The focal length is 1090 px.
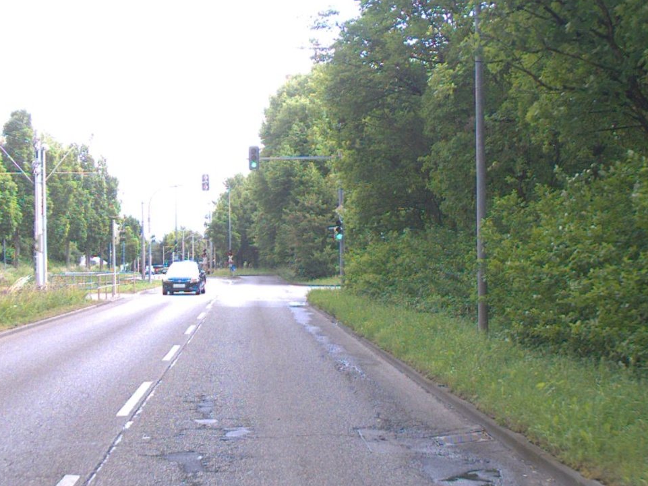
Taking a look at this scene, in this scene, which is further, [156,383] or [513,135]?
[513,135]

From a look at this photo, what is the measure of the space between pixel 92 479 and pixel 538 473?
128 inches

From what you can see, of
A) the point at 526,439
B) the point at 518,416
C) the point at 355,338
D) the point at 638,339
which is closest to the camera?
the point at 526,439

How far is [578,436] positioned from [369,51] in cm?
1734

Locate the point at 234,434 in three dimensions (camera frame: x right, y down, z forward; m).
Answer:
(-0.81, 1.64, 9.76)

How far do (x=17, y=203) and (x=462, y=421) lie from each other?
57022 mm

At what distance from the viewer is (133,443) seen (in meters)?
9.25

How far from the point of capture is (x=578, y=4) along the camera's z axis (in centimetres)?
1353

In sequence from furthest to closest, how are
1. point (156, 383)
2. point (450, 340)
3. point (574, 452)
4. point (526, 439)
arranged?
point (450, 340) → point (156, 383) → point (526, 439) → point (574, 452)

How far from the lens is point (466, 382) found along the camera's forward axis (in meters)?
12.1

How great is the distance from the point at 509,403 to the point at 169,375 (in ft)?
19.7

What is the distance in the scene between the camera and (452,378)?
12.8 meters

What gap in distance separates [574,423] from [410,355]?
7.22 meters

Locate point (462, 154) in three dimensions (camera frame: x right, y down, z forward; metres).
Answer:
(3.01, -1.83, 23.84)

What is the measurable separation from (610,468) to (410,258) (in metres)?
21.2

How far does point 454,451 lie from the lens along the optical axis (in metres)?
9.11

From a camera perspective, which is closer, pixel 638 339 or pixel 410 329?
pixel 638 339

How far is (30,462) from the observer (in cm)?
836

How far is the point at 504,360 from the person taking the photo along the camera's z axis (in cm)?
1384

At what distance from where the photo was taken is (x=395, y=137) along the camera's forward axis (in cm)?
3103

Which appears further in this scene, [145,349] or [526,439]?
[145,349]

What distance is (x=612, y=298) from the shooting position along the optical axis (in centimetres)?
1091

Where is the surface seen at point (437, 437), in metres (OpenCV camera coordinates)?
(1.03, 1.70, 9.98)
